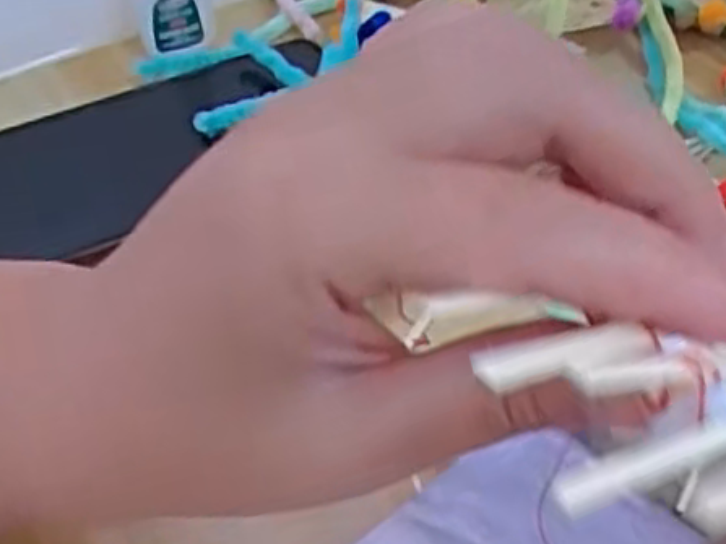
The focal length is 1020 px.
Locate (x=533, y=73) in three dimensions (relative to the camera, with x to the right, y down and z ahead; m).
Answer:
(0.029, -0.033, 0.171)

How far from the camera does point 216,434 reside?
0.599 ft

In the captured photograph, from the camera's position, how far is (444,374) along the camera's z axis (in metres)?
0.176

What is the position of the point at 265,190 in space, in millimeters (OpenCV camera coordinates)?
(-15, -13, 166)

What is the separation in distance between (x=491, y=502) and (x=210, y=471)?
11.9 cm

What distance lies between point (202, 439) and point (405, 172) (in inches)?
2.41

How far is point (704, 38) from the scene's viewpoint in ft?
1.522

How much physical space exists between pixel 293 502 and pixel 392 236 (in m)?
0.061

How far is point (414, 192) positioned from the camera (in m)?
0.164

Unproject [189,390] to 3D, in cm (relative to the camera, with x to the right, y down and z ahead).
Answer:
(-2.9, 2.0, 17.8)

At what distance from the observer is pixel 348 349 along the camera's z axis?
0.174 metres

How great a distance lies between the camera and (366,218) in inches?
6.34

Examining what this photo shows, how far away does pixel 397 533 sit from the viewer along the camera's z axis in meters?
0.283

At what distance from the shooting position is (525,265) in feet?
0.505

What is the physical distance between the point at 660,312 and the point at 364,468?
2.40 inches

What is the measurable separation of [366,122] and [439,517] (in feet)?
0.488

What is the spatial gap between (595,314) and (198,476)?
8.3cm

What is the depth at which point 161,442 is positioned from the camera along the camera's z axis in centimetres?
19.1
